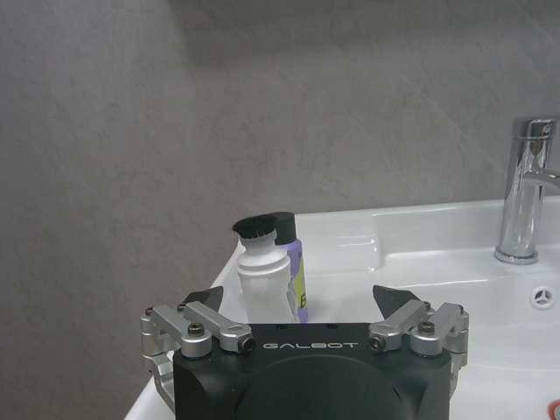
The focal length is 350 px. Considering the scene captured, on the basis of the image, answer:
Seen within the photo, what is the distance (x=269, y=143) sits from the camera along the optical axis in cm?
54.3

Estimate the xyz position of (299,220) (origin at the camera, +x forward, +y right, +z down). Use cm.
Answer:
(54.3, 2.9, 0.8)

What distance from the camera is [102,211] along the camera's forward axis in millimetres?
608

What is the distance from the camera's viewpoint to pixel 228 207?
1.903 ft

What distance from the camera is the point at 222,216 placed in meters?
0.585

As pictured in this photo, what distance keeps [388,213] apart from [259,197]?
0.678 feet

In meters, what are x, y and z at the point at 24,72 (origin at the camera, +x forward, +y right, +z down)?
(0.556, -0.419, -0.233)

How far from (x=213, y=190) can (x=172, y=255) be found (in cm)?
14.7

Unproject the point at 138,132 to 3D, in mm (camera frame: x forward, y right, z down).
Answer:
(563, -234, -135)

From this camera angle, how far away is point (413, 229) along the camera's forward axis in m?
0.524

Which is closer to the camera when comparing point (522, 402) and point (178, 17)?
point (522, 402)

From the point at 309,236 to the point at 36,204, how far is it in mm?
496

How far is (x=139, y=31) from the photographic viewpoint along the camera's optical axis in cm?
52.1

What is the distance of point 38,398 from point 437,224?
0.886m

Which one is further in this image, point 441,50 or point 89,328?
point 89,328

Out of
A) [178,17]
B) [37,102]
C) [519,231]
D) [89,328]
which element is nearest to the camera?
[519,231]

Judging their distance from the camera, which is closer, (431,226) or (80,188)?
(431,226)

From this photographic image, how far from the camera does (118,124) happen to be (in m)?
0.563

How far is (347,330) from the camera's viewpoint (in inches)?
5.65

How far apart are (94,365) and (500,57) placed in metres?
0.900

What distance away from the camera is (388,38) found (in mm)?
483

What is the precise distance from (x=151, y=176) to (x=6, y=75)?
0.285 metres

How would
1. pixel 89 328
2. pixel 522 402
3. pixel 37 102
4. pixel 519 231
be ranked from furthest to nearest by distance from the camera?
pixel 89 328
pixel 37 102
pixel 519 231
pixel 522 402
